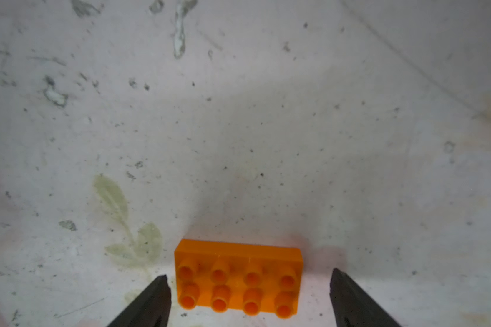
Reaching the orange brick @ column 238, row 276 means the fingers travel 0.6 cm left, 0.2 cm up and 0.3 cm forward.
